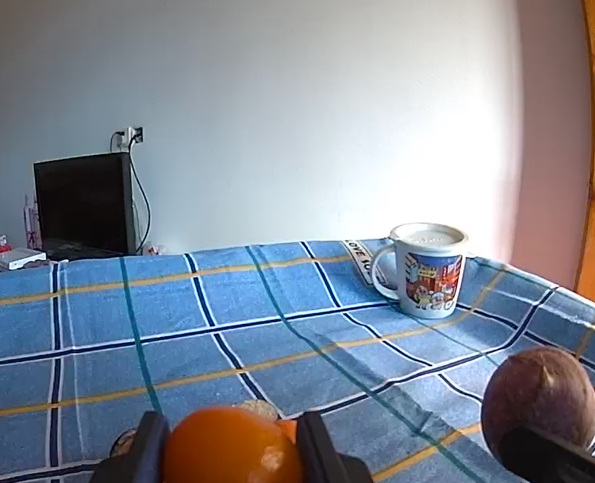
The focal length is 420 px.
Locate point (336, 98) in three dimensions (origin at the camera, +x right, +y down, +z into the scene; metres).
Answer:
(0.136, -0.462, 1.277)

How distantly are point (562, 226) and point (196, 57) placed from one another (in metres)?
1.385

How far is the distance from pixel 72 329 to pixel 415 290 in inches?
14.94

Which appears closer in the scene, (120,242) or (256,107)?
(256,107)

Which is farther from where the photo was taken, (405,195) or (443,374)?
(405,195)

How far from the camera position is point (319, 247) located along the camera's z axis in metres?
0.554

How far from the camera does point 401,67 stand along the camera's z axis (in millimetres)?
1160

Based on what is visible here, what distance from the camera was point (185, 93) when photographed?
5.063 feet

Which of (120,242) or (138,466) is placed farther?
(120,242)

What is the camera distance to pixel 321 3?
122.6 cm

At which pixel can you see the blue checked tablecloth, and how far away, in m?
(174, 329), 0.387 m

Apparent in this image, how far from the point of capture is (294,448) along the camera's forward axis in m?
0.102

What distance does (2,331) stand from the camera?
32.0cm

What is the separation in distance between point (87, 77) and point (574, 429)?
7.327ft

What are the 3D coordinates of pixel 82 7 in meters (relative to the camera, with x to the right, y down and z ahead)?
(-1.049, -1.319, 1.746)

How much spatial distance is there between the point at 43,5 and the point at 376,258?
8.602ft

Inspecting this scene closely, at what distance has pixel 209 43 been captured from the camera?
1.448 metres

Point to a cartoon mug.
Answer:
(430, 270)

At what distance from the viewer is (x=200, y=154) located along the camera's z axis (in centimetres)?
155.8
